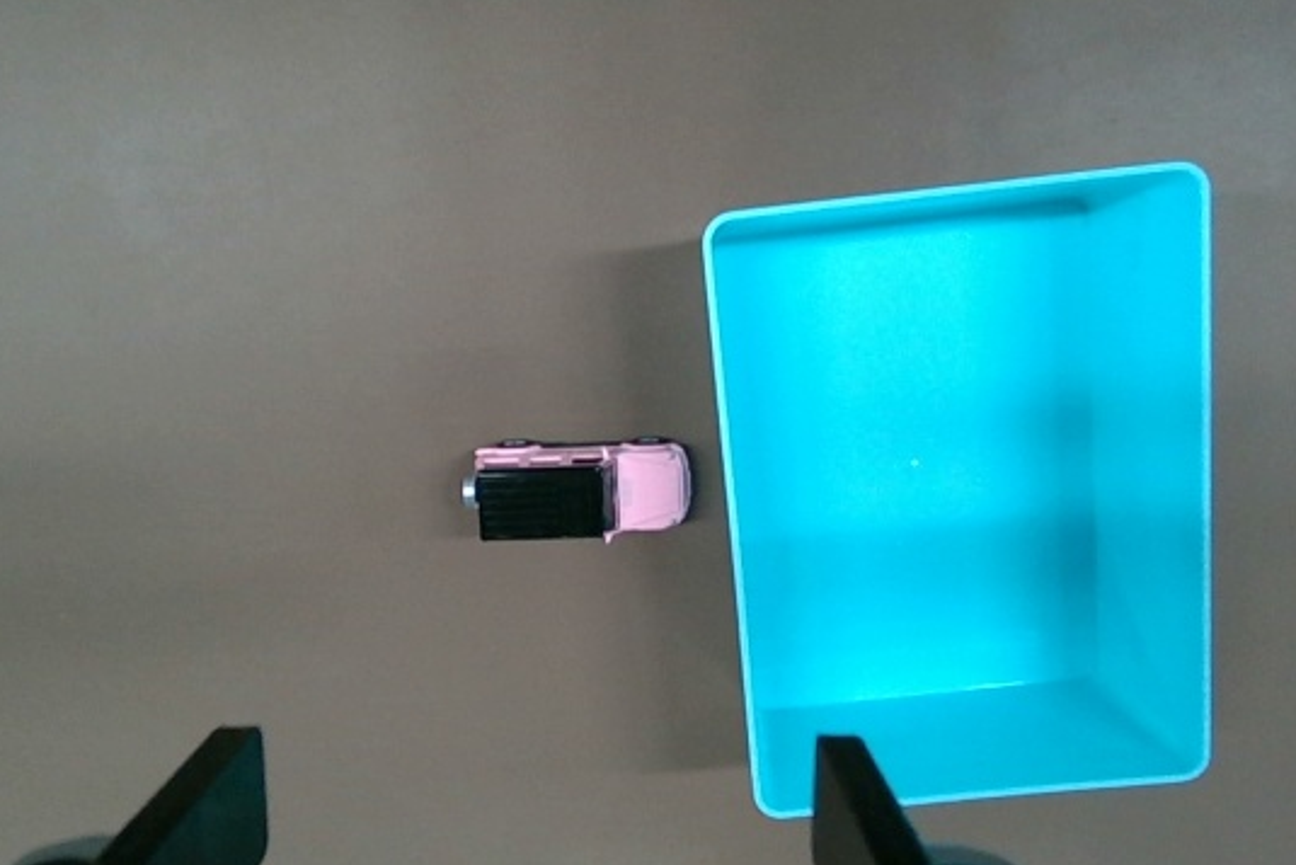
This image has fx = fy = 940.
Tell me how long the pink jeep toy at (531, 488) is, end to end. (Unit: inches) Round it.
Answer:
5 inches
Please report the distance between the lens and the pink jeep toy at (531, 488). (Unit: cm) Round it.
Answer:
53 centimetres
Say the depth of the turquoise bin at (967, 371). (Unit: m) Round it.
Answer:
0.56 metres
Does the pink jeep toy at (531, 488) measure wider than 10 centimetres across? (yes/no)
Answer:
no
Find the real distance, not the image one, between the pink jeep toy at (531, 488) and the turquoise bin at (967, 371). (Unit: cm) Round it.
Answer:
27 centimetres
